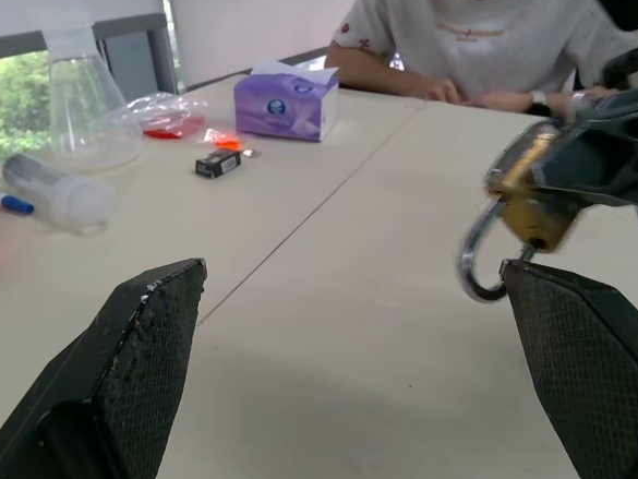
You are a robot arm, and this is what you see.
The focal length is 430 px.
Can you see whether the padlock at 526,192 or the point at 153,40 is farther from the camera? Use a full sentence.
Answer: Depth comparison of the padlock at 526,192 and the point at 153,40: the farther is the point at 153,40.
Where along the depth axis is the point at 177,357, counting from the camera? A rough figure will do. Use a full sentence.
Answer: Relative to the camera, the point at 177,357 sits at a depth of 82 mm.
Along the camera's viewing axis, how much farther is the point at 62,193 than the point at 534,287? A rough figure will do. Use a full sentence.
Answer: Along the optical axis, the point at 62,193 is offset behind the point at 534,287 by 287 mm.
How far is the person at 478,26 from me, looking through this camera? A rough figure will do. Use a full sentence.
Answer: Relative to the camera, the person at 478,26 sits at a depth of 814 mm.
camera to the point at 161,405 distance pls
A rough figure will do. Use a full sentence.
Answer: The distance from the camera to the point at 161,405 is 74 mm.
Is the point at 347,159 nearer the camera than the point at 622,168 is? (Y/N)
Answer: N.
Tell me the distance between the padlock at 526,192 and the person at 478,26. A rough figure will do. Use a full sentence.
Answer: distance from the padlock at 526,192 to the person at 478,26 is roughly 852 mm
